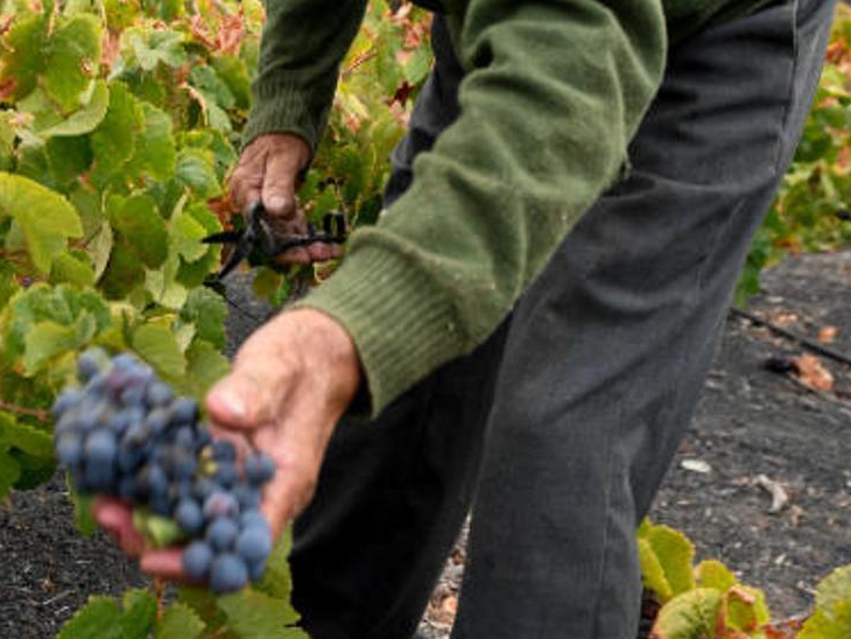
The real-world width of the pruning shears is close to 0.05 metres.
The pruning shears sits 2.16 metres from the camera.
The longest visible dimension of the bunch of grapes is 0.15 metres.
